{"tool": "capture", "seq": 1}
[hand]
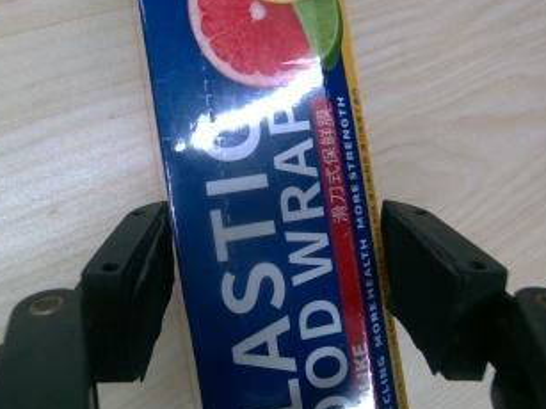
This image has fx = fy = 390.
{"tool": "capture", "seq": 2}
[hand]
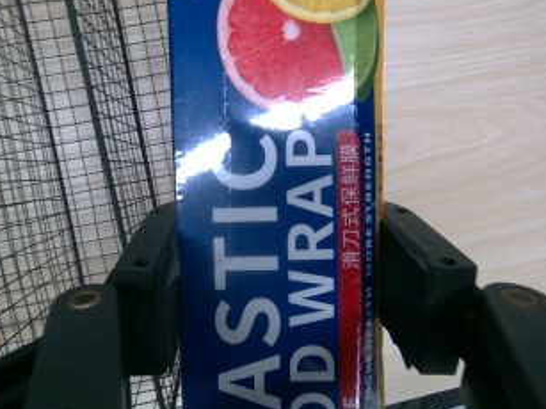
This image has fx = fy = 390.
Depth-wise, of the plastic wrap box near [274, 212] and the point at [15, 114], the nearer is the plastic wrap box near [274, 212].
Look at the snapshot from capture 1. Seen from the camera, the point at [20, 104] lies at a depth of 0.117 meters.
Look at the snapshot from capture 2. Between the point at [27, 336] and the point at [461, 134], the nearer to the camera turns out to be the point at [27, 336].
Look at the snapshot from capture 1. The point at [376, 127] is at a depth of 0.158 meters.
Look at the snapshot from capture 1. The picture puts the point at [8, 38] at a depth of 0.116 meters.
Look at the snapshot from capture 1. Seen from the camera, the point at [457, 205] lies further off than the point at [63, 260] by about 0.049 meters.
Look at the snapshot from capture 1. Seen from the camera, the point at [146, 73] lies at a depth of 0.130 meters.
